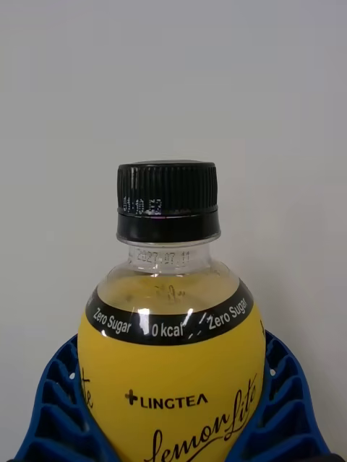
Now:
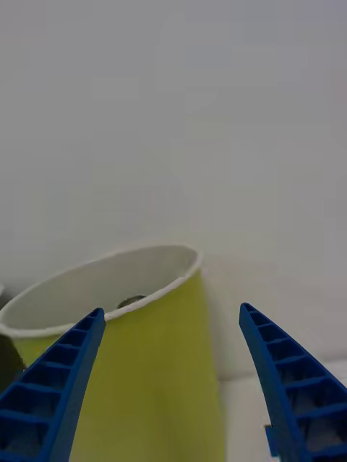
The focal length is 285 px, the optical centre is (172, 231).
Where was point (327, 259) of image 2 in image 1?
out of view
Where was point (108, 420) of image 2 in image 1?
out of view
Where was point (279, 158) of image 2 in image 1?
out of view
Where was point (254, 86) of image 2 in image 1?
out of view
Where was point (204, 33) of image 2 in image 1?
out of view
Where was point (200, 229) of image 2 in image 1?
out of view
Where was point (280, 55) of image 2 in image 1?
out of view
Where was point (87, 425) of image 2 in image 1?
out of view
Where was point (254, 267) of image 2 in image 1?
out of view
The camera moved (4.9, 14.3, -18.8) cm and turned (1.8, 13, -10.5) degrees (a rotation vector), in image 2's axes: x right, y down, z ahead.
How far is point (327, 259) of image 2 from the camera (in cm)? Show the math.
In image 1: out of view, so can't triangulate
Estimated depth ≈ 38.2 cm
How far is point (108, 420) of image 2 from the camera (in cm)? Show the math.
In image 1: out of view, so can't triangulate
Estimated depth ≈ 23.3 cm
